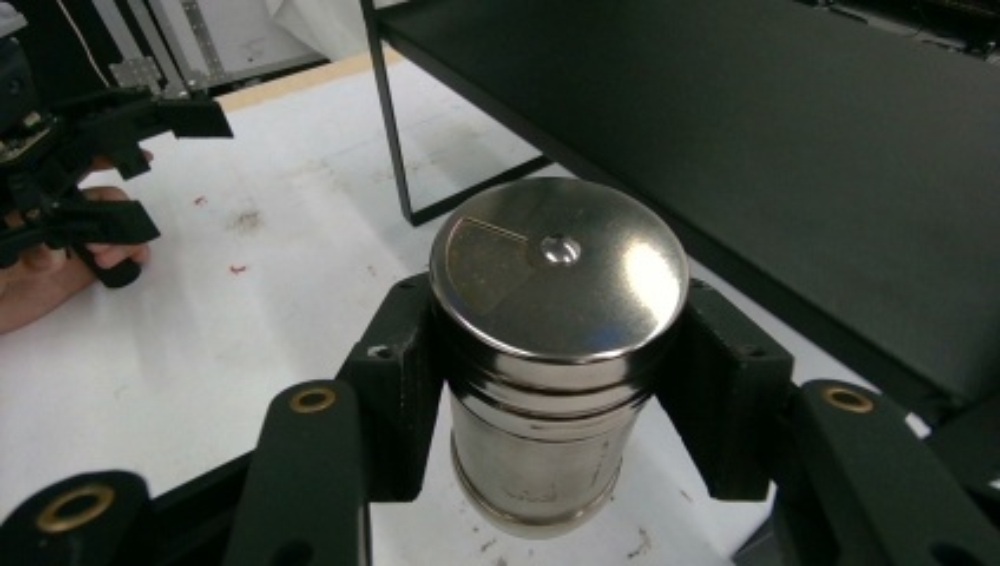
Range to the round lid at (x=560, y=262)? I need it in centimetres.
7.4 centimetres.

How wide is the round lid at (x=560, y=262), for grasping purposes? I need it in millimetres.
37 millimetres.

